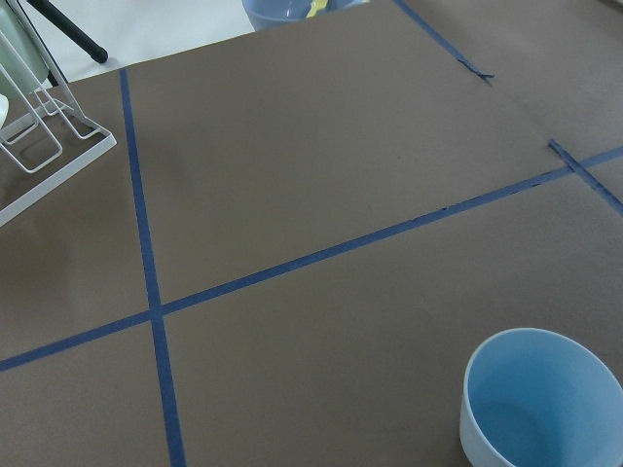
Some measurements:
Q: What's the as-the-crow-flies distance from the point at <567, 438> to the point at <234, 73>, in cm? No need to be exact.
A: 51 cm
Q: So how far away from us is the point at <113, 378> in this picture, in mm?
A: 342 mm
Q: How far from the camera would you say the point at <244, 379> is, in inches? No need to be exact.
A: 13 in
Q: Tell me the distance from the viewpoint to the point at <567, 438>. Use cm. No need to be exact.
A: 26 cm
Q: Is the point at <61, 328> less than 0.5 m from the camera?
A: yes
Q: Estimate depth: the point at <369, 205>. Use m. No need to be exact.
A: 0.42 m
